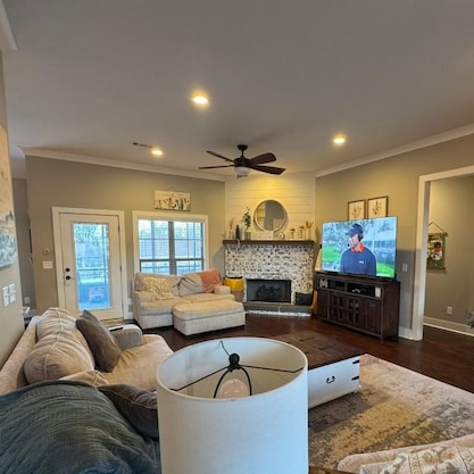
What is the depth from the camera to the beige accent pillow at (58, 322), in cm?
239.9
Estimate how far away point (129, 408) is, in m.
1.189
